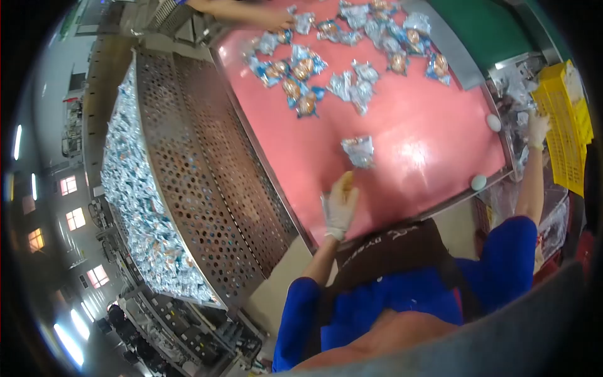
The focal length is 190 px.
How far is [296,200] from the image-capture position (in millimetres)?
692

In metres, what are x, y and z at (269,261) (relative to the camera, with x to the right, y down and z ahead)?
(-0.108, 0.215, 0.538)

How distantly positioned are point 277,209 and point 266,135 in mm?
265

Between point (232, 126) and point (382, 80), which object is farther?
point (232, 126)

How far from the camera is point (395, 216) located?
1.955 ft

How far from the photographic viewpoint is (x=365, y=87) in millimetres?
484

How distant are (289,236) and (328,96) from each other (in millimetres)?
489

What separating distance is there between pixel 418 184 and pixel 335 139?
0.981 ft

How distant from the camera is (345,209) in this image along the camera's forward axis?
0.456m

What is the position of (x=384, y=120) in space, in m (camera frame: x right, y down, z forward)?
(0.237, -0.202, 0.524)

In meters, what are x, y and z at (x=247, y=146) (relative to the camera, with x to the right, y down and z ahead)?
(-0.210, -0.149, 0.663)

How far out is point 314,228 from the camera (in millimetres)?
691

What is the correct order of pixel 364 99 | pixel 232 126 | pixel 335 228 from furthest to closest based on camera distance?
pixel 232 126 → pixel 364 99 → pixel 335 228

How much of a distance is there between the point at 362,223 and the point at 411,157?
27.1 centimetres

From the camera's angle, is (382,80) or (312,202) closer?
(382,80)

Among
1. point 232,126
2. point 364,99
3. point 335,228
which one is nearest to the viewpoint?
point 335,228

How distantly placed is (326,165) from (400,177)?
0.791 ft

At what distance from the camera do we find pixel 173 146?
38.7cm

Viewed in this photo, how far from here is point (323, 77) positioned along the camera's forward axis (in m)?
0.605

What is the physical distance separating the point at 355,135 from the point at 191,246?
21.10 inches

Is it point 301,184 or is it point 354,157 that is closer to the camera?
point 354,157

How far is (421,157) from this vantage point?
510 millimetres

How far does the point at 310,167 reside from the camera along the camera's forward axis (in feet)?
2.125
